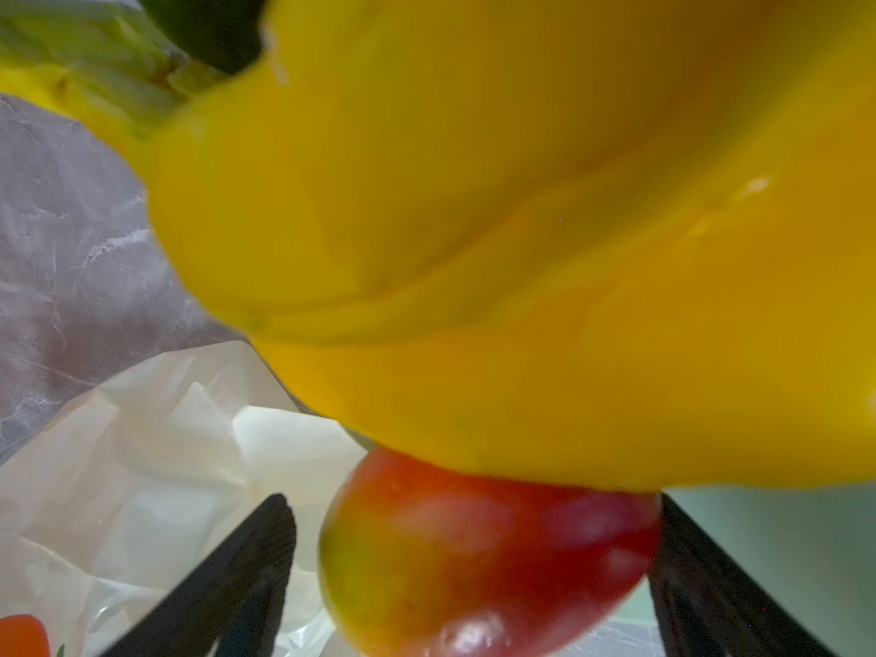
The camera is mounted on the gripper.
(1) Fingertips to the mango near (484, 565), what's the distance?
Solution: Distance is 2.3 centimeters.
